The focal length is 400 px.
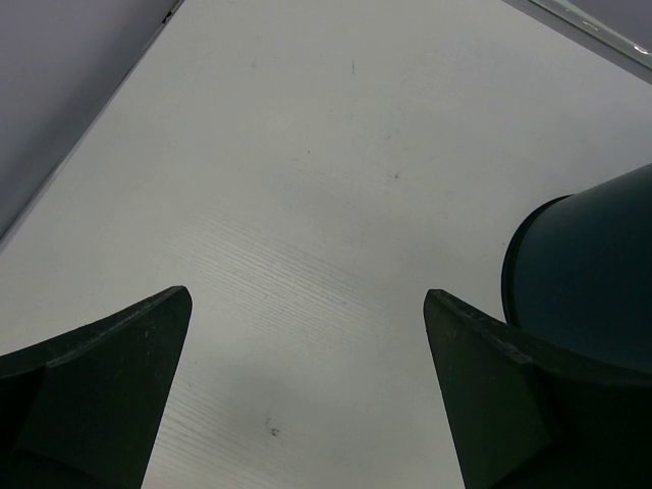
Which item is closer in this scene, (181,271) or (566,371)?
(566,371)

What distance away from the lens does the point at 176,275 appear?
14.29 inches

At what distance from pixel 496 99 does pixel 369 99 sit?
0.508 feet

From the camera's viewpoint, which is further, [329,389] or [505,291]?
[505,291]

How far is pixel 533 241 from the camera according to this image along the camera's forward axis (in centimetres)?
38.9

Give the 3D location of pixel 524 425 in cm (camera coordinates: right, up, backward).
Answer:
(4.0, -3.4, -7.7)

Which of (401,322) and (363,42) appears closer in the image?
(401,322)

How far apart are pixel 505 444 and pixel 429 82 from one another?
442mm

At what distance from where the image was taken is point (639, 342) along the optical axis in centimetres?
27.2

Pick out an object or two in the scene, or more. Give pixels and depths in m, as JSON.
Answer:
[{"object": "bin", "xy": [591, 265], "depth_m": 0.307}]

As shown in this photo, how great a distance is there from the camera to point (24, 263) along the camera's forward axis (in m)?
0.346

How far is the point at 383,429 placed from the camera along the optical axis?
1.190ft

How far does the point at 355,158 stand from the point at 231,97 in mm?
142

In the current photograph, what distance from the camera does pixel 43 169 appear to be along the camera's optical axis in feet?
1.216

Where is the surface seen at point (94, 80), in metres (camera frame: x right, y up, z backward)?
(-0.226, 0.169, -0.391)

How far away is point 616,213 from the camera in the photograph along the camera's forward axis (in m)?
0.297

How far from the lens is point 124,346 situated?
0.102 meters

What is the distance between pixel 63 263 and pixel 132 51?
228mm
